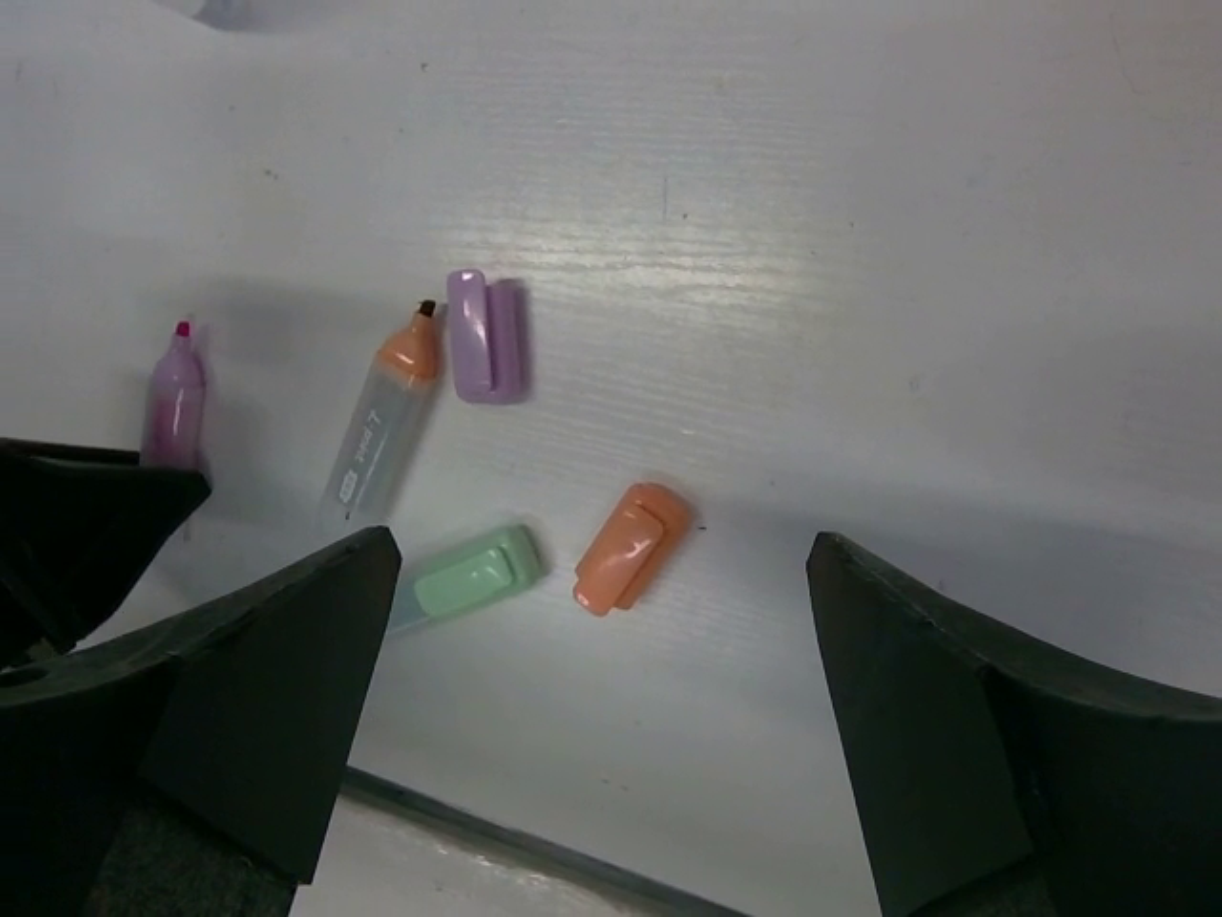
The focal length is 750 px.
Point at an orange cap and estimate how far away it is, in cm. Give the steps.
Pixel: (631, 547)
Endpoints: (588, 612), (673, 491)
Size in pixels = sqrt((673 - 588)**2 + (612 - 491)**2) = 148 px
Real size ~ 4.9 cm
Distance = focal length * real size / size in pixels = 750 * 4.9 / 148 = 24.8 cm
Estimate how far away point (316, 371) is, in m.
0.292
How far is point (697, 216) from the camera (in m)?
0.237
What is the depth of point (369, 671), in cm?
13.8
